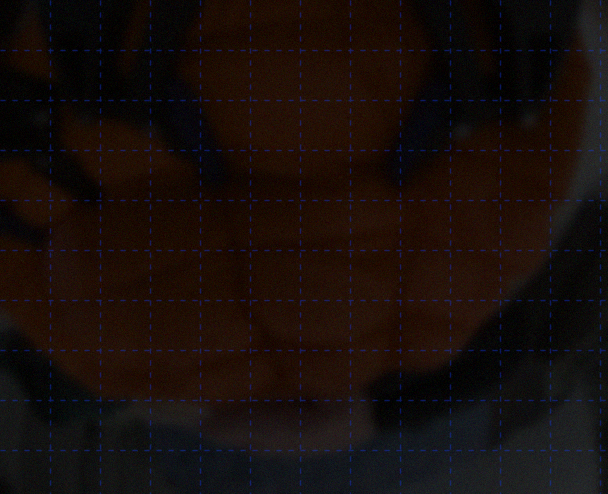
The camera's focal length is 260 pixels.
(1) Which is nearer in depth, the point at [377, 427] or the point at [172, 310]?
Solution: point at [172, 310]
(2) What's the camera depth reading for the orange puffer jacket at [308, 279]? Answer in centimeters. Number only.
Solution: 10.9
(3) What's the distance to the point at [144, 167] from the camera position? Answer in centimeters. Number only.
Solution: 9.6
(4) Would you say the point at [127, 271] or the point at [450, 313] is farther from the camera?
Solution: point at [450, 313]
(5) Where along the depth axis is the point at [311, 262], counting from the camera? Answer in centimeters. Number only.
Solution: 10.7
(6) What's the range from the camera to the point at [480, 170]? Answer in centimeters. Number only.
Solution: 8.6
